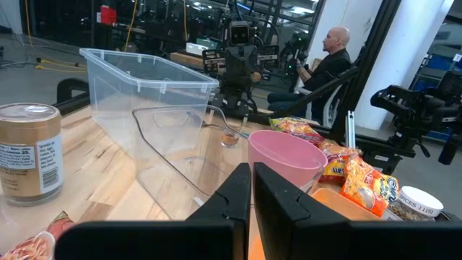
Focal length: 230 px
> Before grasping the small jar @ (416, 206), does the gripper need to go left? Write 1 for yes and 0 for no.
0
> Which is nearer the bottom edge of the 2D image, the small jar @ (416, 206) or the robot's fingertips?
the small jar @ (416, 206)
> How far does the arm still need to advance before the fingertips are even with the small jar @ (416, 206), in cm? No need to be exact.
14 centimeters
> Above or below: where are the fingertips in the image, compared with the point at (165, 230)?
above
